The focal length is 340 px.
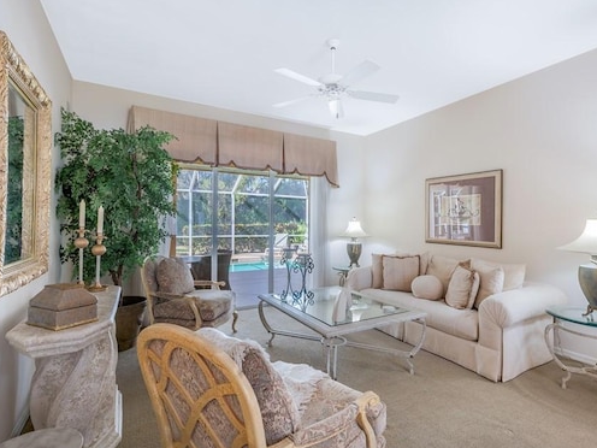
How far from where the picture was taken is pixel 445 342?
303cm

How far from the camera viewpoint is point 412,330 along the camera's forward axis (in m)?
3.41

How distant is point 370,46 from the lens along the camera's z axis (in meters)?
2.93

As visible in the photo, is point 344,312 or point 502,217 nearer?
point 344,312

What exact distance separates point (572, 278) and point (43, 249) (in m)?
4.33

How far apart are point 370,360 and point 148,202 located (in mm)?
2653

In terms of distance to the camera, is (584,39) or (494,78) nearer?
(584,39)

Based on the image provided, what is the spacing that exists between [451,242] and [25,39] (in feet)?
14.1

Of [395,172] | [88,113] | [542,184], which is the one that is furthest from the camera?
[395,172]

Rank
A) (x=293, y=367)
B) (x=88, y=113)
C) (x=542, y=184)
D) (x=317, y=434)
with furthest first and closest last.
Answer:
(x=88, y=113) → (x=542, y=184) → (x=293, y=367) → (x=317, y=434)

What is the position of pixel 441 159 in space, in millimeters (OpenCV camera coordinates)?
(1909, -853, 4364)

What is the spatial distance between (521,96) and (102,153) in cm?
418

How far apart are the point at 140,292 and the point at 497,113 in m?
4.68

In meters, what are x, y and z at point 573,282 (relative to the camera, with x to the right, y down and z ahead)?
(2.59, 0.55, 2.94)

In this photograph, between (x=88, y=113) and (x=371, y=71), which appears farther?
(x=88, y=113)

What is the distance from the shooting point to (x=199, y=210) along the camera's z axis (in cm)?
477

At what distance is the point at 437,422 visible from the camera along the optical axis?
2094mm

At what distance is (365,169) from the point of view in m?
5.86

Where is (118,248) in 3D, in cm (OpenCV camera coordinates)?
(-169, 24, 339)

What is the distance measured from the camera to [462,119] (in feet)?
13.3

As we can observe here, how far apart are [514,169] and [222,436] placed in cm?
371

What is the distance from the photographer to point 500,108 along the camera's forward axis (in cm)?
361

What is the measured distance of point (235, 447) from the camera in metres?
1.13
